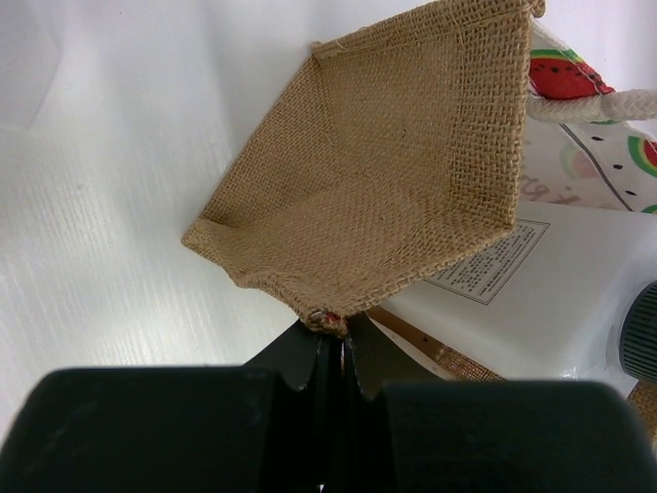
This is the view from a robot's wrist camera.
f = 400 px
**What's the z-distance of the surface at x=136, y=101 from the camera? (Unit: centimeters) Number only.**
19.6

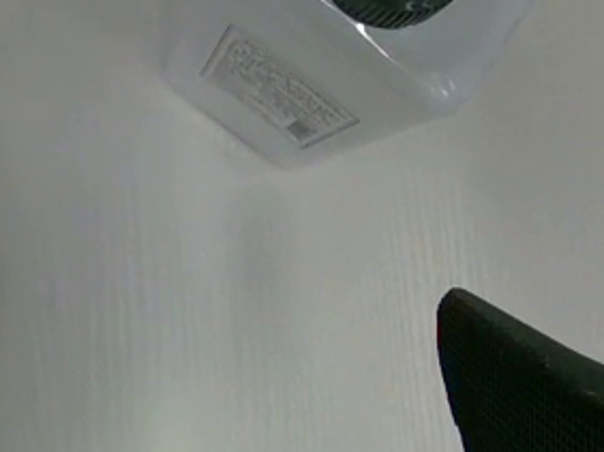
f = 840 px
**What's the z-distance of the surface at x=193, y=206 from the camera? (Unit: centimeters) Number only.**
34.8

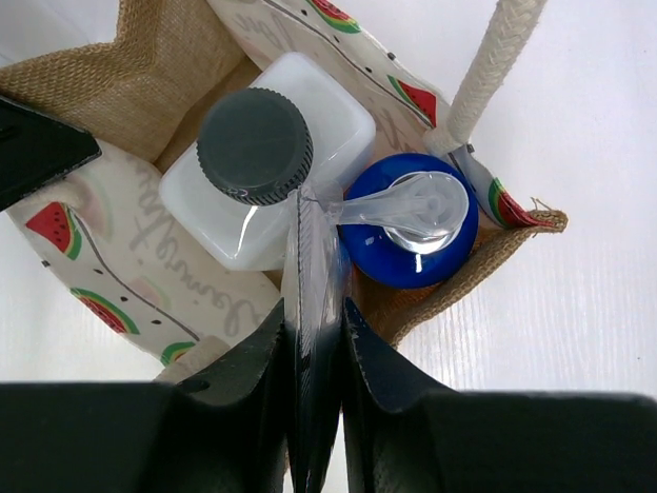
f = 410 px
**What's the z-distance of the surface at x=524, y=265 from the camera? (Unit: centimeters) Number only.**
29.0

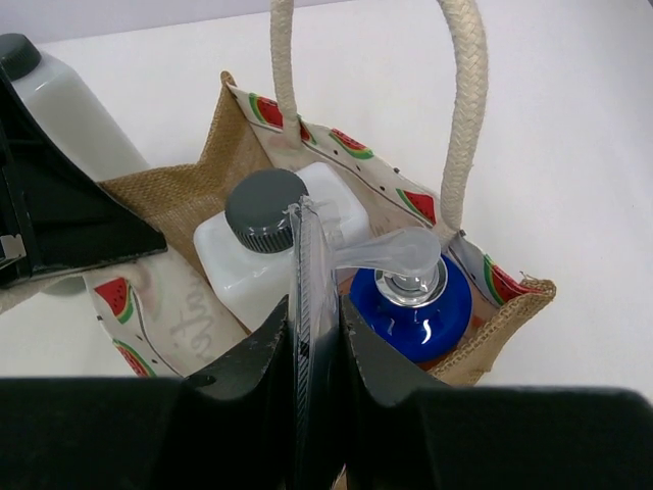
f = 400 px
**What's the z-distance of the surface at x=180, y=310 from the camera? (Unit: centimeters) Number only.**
24.9

